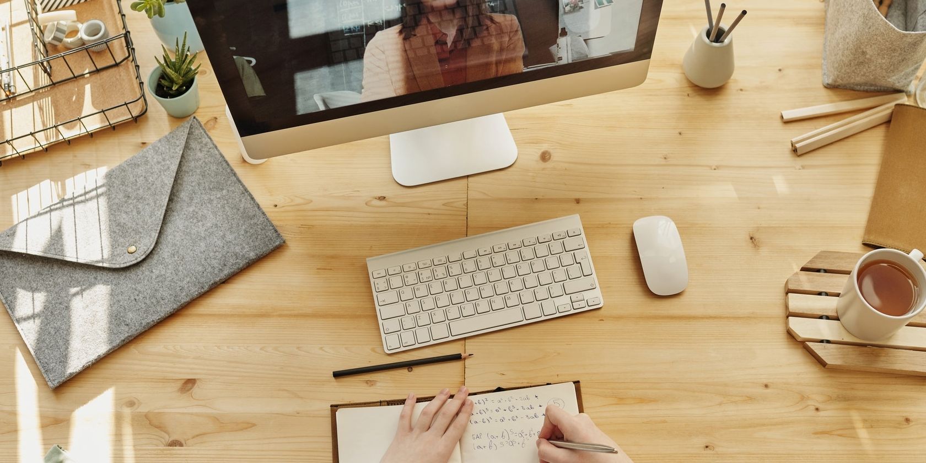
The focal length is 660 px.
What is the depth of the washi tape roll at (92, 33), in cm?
96.9
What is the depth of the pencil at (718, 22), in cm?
92.4
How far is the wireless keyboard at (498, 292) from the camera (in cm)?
83.1
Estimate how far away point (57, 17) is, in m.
0.972
